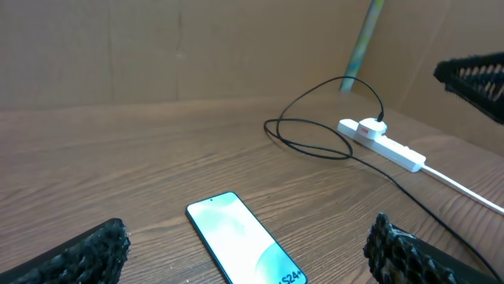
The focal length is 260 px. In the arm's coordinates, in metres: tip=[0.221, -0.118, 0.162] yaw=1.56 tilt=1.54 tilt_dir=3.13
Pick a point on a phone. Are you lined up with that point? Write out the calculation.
Phone: at (253, 260)
Where the gripper would land if lowered vertically: below the picture
Error right in the picture ≈ 0.033 m
Error up in the picture ≈ 0.116 m
Picture right, in the arm's axes = (cos(yaw), sin(yaw)) = (cos(1.56), sin(1.56)) = (0.011, 1.000)
Picture up, in the arm's axes = (-sin(yaw), cos(yaw)) = (-1.000, 0.011)
Move = error right * picture right + error up * picture up = 0.033 * (0.011, 1.000) + 0.116 * (-1.000, 0.011) = (-0.116, 0.034) m
New position = tip + move = (0.221, -0.118) + (-0.116, 0.034) = (0.105, -0.084) m
Length of the move = sqrt((-0.116)^2 + 0.034^2) = 0.121 m
Lined up (within 0.02 m)? 0.121 >= 0.02, so no
